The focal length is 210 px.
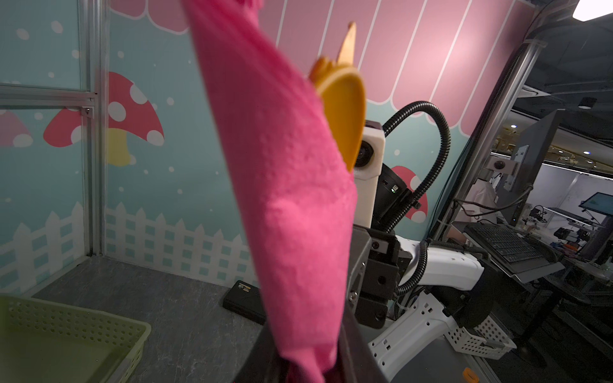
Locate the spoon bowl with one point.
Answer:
(345, 109)

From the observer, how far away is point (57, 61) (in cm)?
46.6

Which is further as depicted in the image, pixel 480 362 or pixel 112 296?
pixel 480 362

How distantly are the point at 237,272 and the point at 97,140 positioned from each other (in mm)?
525

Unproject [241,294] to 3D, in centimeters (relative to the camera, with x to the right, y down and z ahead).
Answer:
(-20.8, 30.6, 64.1)

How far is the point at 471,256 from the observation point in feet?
1.276

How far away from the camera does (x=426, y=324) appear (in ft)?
1.346

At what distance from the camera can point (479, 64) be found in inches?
21.72

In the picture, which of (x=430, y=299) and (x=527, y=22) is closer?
(x=430, y=299)

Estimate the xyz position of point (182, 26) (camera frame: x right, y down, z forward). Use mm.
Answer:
(-310, -358, 515)

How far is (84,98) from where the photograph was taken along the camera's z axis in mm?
514

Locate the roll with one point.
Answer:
(291, 199)

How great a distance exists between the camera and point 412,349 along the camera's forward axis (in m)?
0.412

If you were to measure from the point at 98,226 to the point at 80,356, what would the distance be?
13.70 inches

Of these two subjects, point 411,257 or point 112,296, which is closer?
point 411,257

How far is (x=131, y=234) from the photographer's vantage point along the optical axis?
2.207ft

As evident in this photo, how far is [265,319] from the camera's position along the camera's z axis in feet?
1.955

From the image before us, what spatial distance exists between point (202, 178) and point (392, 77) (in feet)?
1.921

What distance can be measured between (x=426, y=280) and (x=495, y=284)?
0.459 feet
